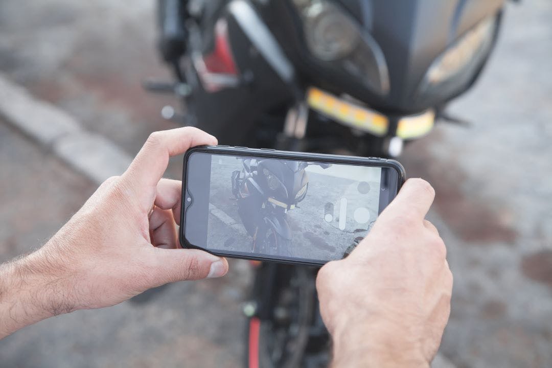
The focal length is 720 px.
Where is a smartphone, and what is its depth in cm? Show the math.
Pixel: (282, 202)
Edge pixels: (183, 205), (396, 193)
Size in the image = sqrt((396 - 183)**2 + (205 - 193)**2) = 213 px
True size ~ 15.6 cm
Depth = focal length * true size / size in the image = 720 * 15.6 / 213 = 52.7 cm
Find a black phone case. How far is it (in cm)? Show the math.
Pixel: (277, 155)
Edge pixels: (181, 206), (397, 161)
Size in the image = sqrt((397 - 181)**2 + (206 - 161)**2) = 221 px
True size ~ 15.9 cm
Depth = focal length * true size / size in the image = 720 * 15.9 / 221 = 51.8 cm
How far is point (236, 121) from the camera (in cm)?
71.6
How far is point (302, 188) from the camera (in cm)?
52.4
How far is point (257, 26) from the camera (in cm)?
64.7
